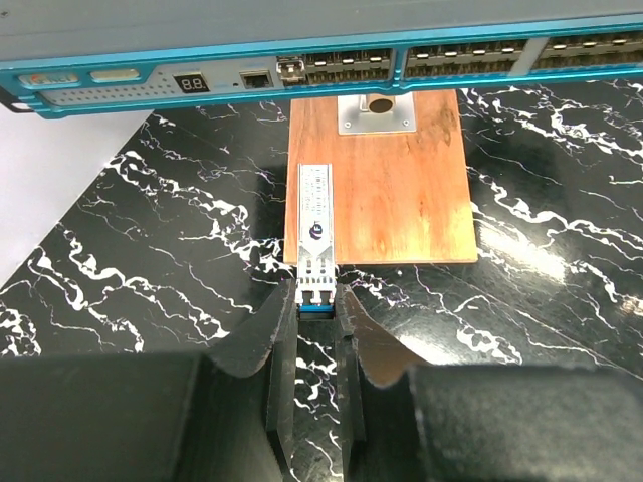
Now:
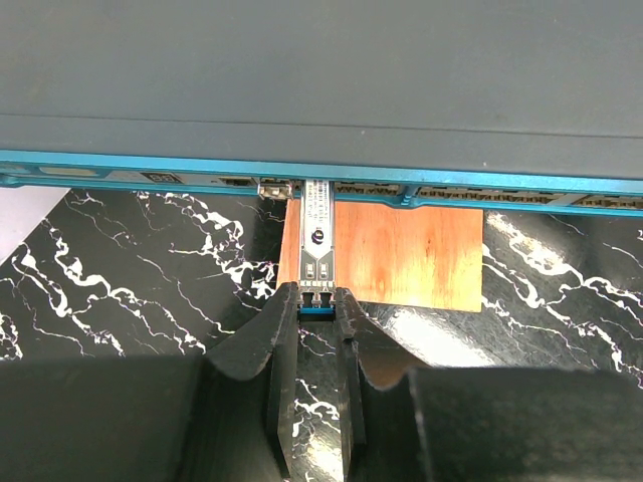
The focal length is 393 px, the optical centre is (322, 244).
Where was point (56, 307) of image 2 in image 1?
[73, 302]
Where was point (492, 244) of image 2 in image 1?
[480, 201]
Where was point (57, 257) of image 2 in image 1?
[72, 256]
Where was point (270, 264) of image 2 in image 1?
[276, 240]
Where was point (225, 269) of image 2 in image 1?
[234, 249]
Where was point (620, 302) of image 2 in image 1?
[604, 240]
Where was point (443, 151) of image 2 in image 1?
[420, 16]
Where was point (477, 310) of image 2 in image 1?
[474, 260]
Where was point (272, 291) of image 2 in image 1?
[280, 264]
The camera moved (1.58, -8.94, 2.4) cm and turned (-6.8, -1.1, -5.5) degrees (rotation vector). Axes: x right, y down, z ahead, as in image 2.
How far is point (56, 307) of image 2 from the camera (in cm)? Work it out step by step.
Same point in image 1: (73, 302)
Lens distortion: small
Corrected for the turn = (73, 302) rotated by (6.8, 1.1, 5.5) degrees = (83, 231)
Disparity in y = 231 - 307 = -76 px
Pixels from centre = 231 - 244 = -13 px
Depth = (focal length * move down - pixels from centre * move ahead) / disparity = (393 * (-8.94) - (-13) * 2.4) / (-76) = (-3513.42 - (-31.2)) / (-76) = -3482.22 / (-76) = 45.8 cm
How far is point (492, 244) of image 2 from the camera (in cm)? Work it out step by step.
Same point in image 1: (480, 201)
Lens distortion: small
Corrected for the turn = (480, 201) rotated by (6.8, 1.1, 5.5) degrees = (498, 169)
Disparity in y = 169 - 244 = -75 px
Pixels from centre = 169 - 244 = -75 px
Depth = (focal length * move down - pixels from centre * move ahead) / disparity = (393 * (-8.94) - (-75) * 2.4) / (-75) = (-3513.42 - (-180)) / (-75) = -3333.42 / (-75) = 44.4 cm
